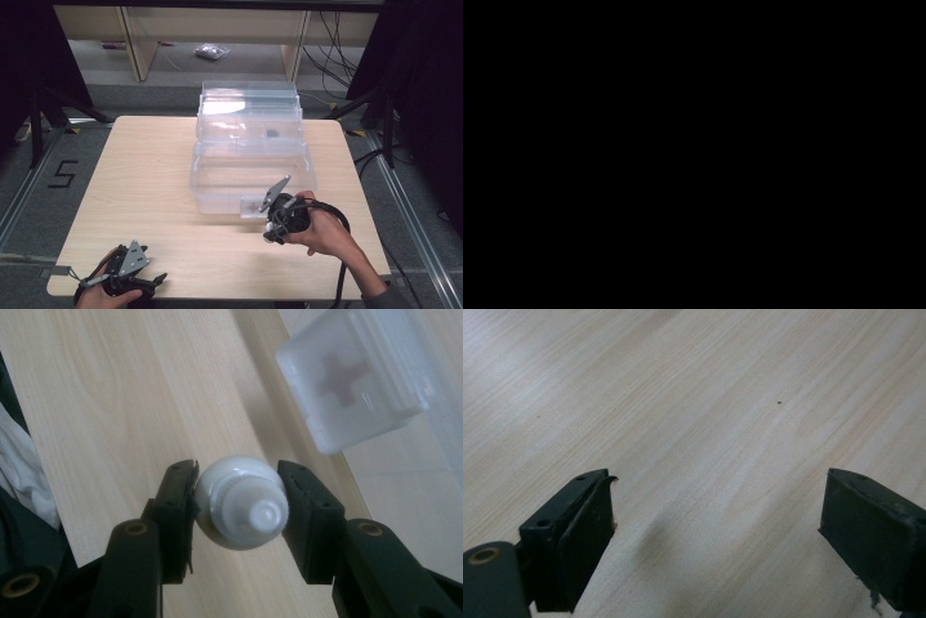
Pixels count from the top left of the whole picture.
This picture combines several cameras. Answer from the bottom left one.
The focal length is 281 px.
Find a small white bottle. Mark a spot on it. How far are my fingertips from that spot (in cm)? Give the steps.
Where the fingertips would meet: at (231, 479), depth ≈ 11.2 cm
Small white bottle: at (244, 509), depth ≈ 7.4 cm
Forward = object depth − fingertip depth = 7.4 − 11.2 = -3.8 cm
Right of the fingertips ≈ 0.1 cm
Down from the fingertips ≈ 0.6 cm
Distance = √(forward² + right² + down²) = √((-3.8)² + 0.1² + 0.6²) = 3.8 cm
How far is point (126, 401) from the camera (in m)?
0.212
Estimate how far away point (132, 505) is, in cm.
20.6
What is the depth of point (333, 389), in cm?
15.1
